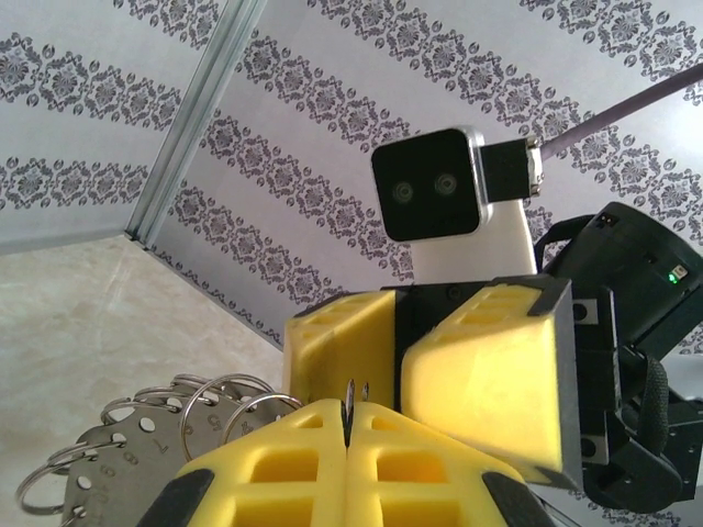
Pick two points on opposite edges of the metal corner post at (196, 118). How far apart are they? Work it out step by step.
Real size ≈ 4.4 cm
Opposite edges: (180, 111), (206, 123)
Apparent size = √((206 − 180)² + (123 − 111)²) = 29 px
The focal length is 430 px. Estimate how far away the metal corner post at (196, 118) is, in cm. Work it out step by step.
Depth = focal length × real size ÷ apparent size = 430 × 4.4 ÷ 29 = 65.2 cm
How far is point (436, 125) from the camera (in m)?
0.620
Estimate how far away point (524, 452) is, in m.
0.090
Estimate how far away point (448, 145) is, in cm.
16.5
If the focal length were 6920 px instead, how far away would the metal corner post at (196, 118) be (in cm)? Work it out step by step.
Depth = focal length × real size ÷ apparent size = 6920 × 4.4 ÷ 29 = 1049.9 cm
